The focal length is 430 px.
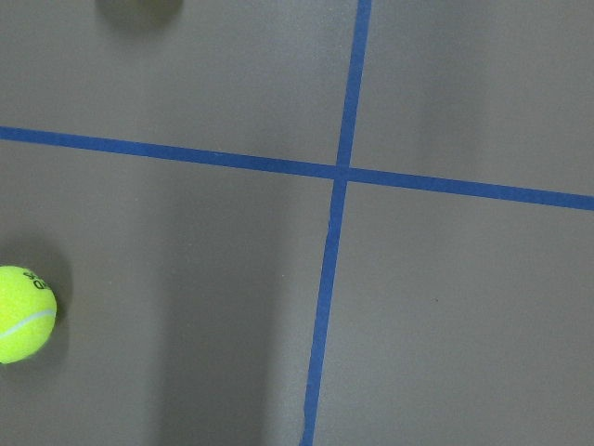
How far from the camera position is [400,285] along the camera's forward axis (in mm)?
318

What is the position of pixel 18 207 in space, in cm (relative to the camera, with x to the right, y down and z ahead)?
(-21.9, -1.1, 33.5)

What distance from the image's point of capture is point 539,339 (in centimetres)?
31.4

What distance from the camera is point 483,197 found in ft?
1.025

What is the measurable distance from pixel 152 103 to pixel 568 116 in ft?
1.002

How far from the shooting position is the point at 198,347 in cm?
32.9

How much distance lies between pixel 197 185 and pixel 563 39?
0.286 m

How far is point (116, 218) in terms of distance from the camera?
1.084 feet

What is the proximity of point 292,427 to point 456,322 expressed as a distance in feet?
0.482

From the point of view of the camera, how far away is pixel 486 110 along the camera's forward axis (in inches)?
12.19

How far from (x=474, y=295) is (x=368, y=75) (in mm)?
180

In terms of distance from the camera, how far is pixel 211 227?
326 millimetres

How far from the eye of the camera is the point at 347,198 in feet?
1.046

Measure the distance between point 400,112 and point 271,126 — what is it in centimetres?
9.6

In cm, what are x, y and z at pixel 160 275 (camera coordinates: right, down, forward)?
(-10.6, 4.2, 33.0)

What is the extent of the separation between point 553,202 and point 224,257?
245mm

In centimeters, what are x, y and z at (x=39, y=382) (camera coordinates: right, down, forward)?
(-20.5, 12.8, 33.8)

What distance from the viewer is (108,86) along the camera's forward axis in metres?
0.328
